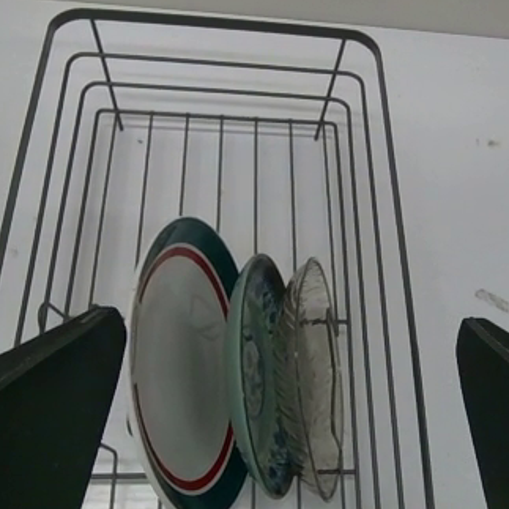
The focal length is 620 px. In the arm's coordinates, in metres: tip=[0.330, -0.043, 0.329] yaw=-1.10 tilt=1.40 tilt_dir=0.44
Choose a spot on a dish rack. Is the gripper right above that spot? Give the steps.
Dish rack: pixel (246, 125)
Going straight down, the gripper lands at: (236, 497)
Gap right in the image ≈ -0.010 m
Gap up in the image ≈ 0.326 m
Image right, in the arm's axes = (cos(yaw), sin(yaw)) = (cos(-1.10), sin(-1.10)) = (0.454, -0.891)
Image up, in the arm's axes = (-sin(yaw), cos(yaw)) = (0.891, 0.454)
Move = gap right · image right + gap up · image up = -0.010 · (0.454, -0.891) + 0.326 · (0.891, 0.454) = (0.286, 0.157) m
Goal = tip + move = (0.330, -0.043) + (0.286, 0.157) = (0.616, 0.114) m
Distance to move = √(0.286² + 0.157²) = 0.326 m
Lined up (within 0.02 m)? 0.326 ≥ 0.02, so no
